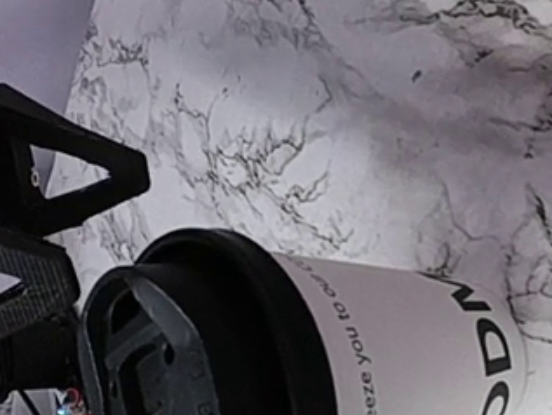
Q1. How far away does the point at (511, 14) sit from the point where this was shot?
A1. around 0.20 m

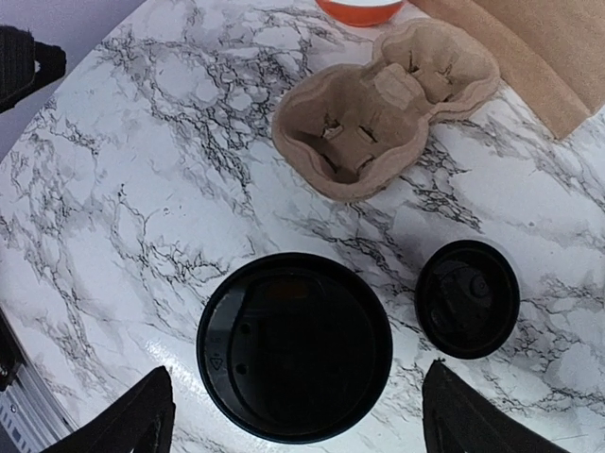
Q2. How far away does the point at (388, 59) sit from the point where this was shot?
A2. around 0.26 m

